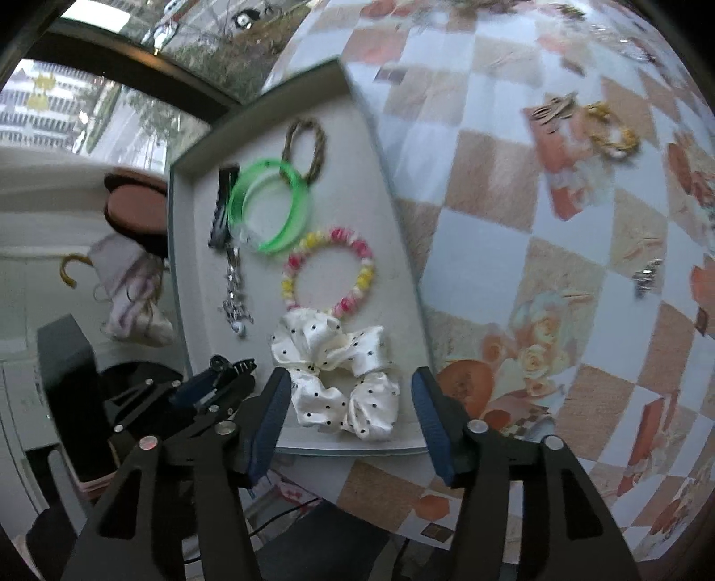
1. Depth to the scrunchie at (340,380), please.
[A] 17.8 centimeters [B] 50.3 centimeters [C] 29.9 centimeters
[A] 17.8 centimeters
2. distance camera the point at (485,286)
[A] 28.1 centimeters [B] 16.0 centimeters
[B] 16.0 centimeters
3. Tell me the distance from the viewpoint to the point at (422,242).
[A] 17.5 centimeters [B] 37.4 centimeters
[A] 17.5 centimeters
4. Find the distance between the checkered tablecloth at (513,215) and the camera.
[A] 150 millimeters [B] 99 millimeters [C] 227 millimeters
[A] 150 millimeters
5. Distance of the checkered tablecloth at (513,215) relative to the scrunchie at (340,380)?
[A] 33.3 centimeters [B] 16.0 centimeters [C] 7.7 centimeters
[B] 16.0 centimeters
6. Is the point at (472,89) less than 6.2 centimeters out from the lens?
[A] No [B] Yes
[A] No
